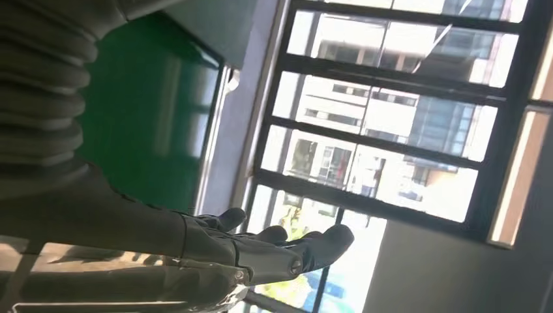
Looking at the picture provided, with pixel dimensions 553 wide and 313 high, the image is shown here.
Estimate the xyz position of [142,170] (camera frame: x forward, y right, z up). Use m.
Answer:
(0.466, -0.222, -0.017)

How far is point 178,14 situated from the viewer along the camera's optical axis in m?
0.380

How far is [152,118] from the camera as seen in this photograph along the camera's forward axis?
46.0cm

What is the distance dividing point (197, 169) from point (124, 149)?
23.7cm

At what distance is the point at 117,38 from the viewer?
355 mm

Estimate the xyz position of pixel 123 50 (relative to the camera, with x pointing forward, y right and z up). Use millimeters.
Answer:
(370, -202, 146)

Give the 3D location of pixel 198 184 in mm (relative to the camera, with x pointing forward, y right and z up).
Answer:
(658, -180, -56)

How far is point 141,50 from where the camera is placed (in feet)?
1.318

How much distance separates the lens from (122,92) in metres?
0.388

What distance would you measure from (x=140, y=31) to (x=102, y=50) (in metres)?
0.073

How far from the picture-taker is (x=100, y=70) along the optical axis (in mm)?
343

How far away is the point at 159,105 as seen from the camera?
0.470 metres

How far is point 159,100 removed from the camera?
0.466 meters

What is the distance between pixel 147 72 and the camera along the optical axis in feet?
1.392
